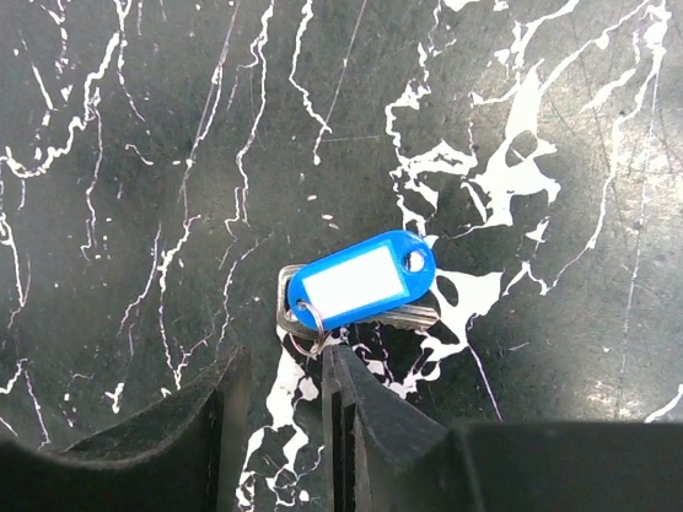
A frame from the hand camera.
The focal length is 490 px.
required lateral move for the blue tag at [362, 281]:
Right.
